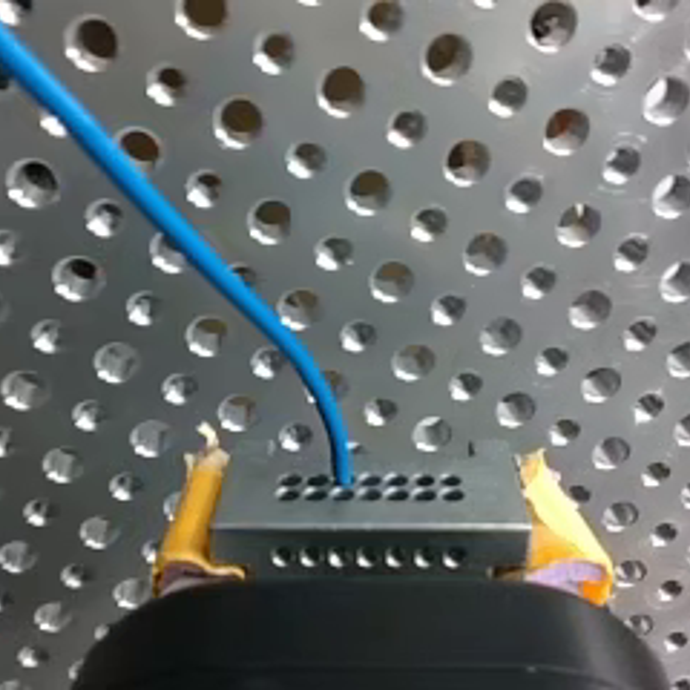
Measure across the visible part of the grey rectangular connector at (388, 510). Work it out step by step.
Real size ≈ 4.0 cm
Edges: (219, 510), (524, 510)
Apparent size = 524 - 219 = 305 px
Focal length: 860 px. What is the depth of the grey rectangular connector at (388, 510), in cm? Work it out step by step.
Distance from the camera = focal length * real size / apparent size = 860 * 4.0 / 305 = 11.3 cm
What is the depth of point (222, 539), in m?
0.111
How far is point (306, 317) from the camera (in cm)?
18.6
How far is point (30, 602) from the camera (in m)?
0.210
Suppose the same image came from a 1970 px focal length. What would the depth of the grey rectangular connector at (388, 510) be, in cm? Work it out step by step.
Distance from the camera = focal length * real size / apparent size = 1970 * 4.0 / 305 = 25.8 cm
